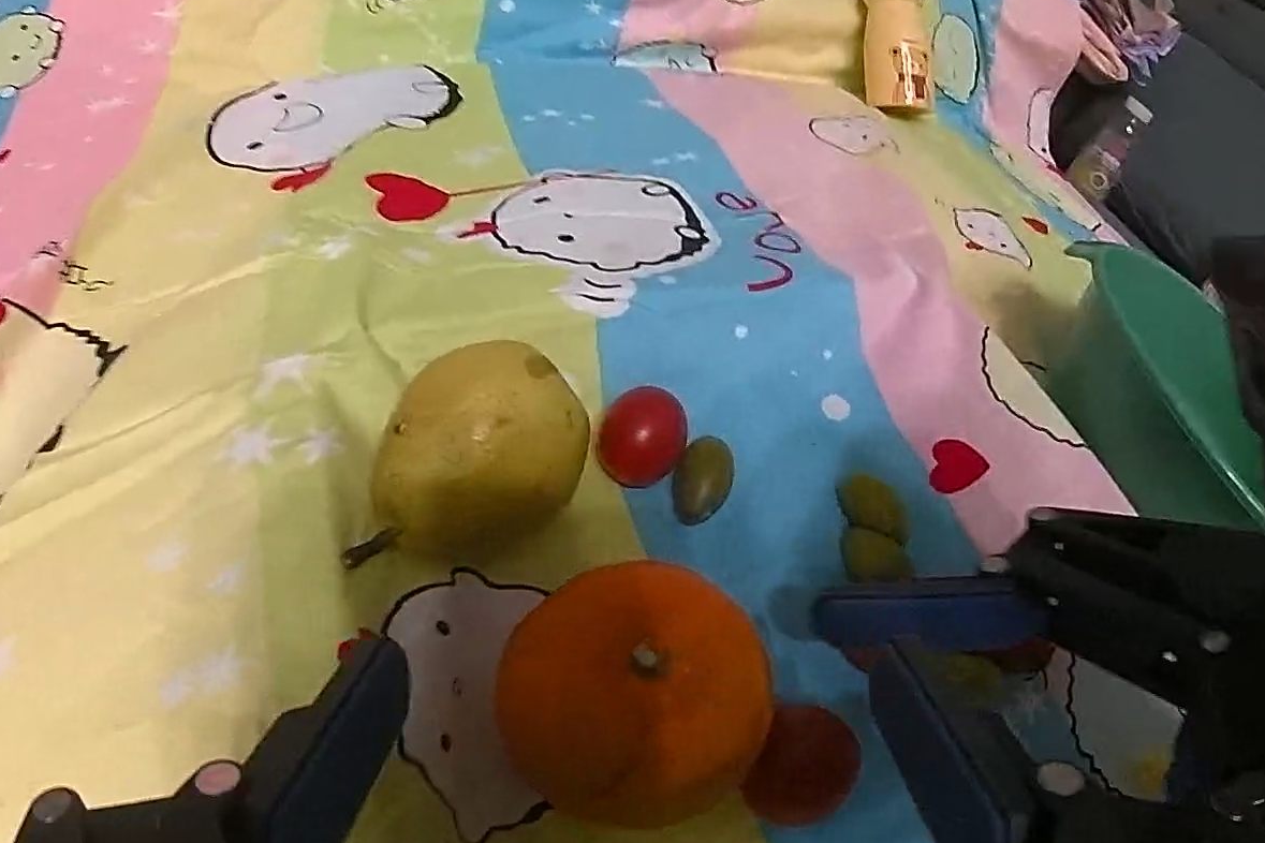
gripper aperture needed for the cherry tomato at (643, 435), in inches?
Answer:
1.1 in
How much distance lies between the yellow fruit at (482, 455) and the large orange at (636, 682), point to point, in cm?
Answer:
6.9 cm
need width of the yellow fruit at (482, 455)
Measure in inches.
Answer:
2.1 in
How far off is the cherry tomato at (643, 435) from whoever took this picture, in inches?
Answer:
8.3 in
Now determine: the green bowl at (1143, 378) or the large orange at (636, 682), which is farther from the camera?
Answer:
the green bowl
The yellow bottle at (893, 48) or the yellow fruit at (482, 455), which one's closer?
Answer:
the yellow fruit
